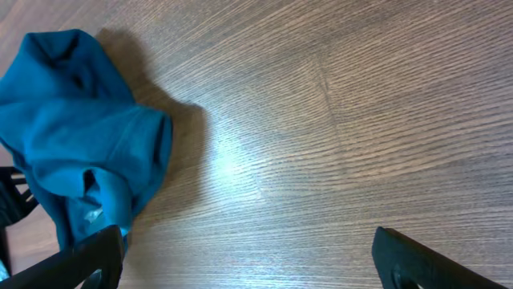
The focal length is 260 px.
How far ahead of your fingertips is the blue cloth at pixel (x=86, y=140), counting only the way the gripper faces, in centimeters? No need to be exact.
About 14 cm.

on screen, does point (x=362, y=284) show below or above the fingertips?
Point (x=362, y=284) appears below the fingertips in the frame.

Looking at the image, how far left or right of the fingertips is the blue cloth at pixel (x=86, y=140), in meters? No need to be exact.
Roughly 0.15 m to the left for the blue cloth at pixel (x=86, y=140).

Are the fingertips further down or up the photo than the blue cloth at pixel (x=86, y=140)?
In the photo, the fingertips appear further down.

